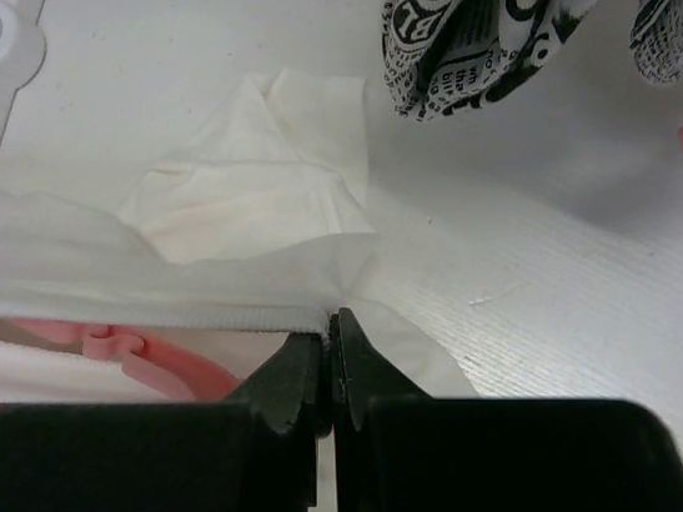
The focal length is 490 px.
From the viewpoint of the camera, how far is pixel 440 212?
285 millimetres

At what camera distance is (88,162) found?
320mm

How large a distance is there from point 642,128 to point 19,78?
0.404m

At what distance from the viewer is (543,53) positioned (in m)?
0.137

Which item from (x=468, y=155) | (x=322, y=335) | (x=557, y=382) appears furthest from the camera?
(x=468, y=155)

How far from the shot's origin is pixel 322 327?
12.4 cm

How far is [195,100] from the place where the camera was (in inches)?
12.55

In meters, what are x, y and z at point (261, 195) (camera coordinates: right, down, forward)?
(-0.045, -0.034, 0.277)

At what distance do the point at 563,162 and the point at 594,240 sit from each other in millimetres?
48

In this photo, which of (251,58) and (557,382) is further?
(251,58)

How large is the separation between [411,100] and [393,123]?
11.6 cm

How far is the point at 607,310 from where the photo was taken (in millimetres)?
265

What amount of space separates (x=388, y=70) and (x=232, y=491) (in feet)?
0.509

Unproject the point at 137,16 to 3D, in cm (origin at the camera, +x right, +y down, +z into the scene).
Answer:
(-14.4, -16.9, 33.7)

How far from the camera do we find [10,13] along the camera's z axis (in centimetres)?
31.8

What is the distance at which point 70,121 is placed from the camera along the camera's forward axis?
32.8 cm

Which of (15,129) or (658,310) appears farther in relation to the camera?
(15,129)
